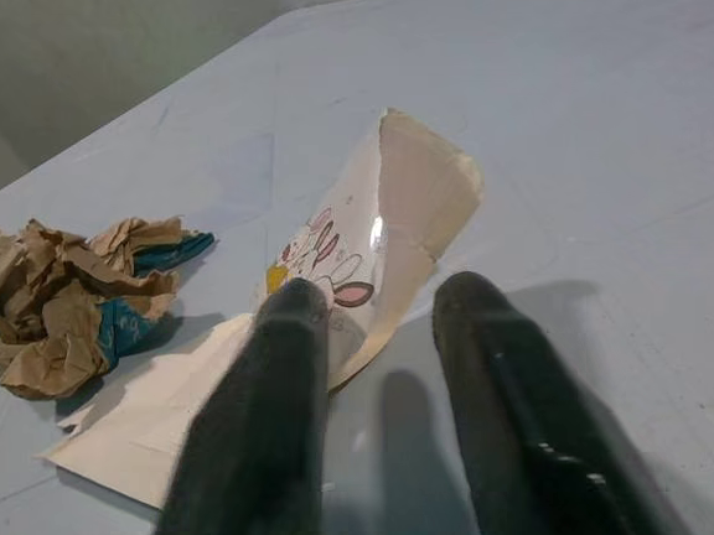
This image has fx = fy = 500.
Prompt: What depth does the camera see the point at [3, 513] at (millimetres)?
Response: 134

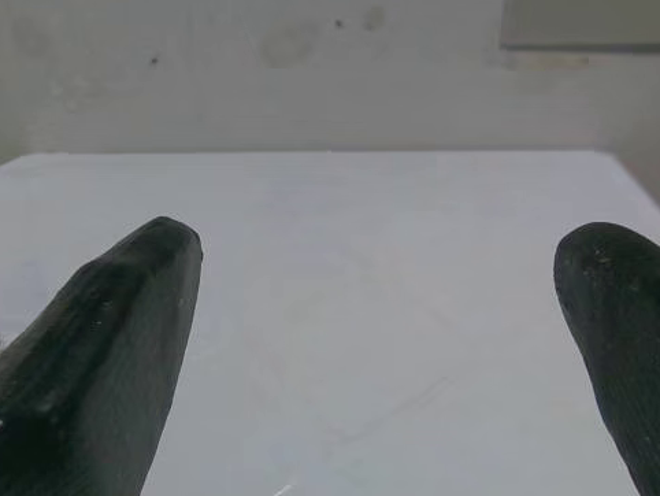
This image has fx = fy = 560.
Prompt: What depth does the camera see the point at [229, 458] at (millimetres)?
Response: 254

